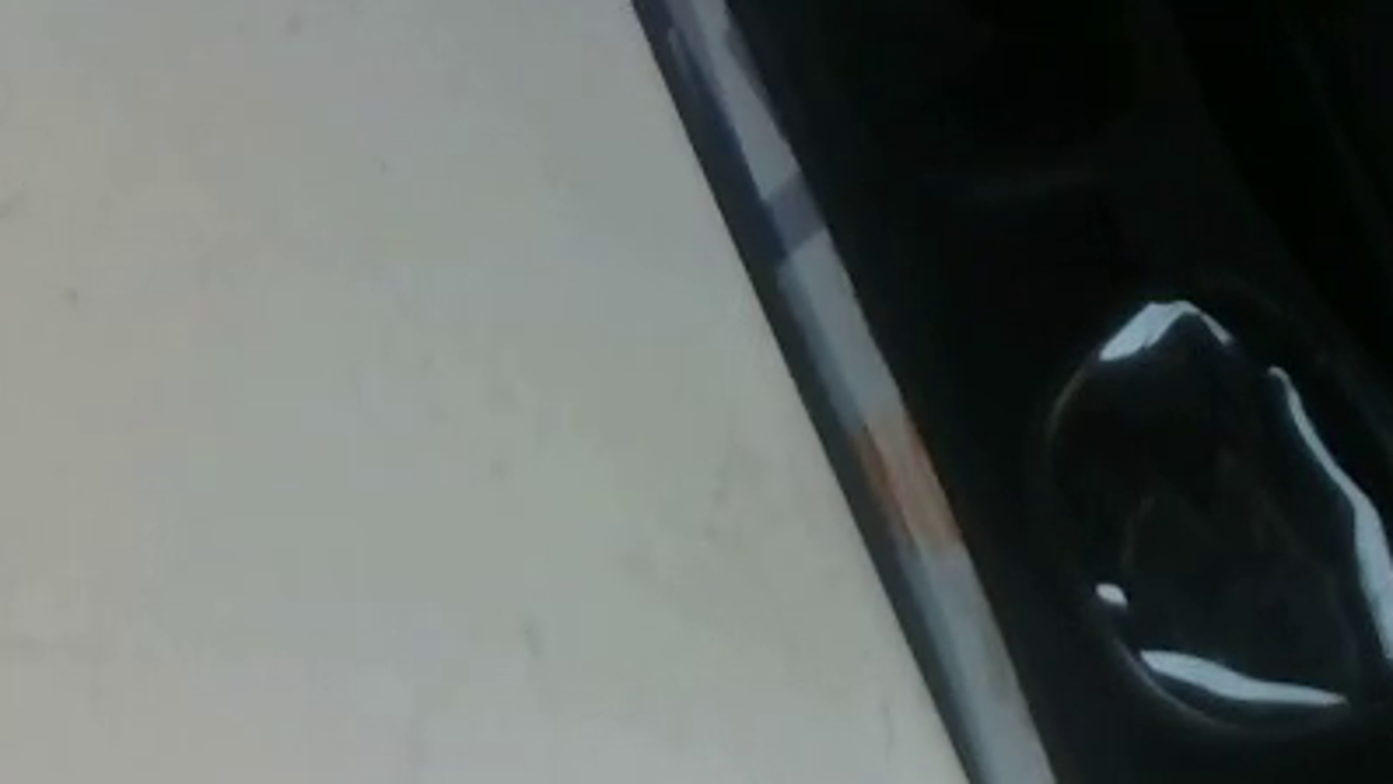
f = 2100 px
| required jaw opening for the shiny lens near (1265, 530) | 0.041m. |
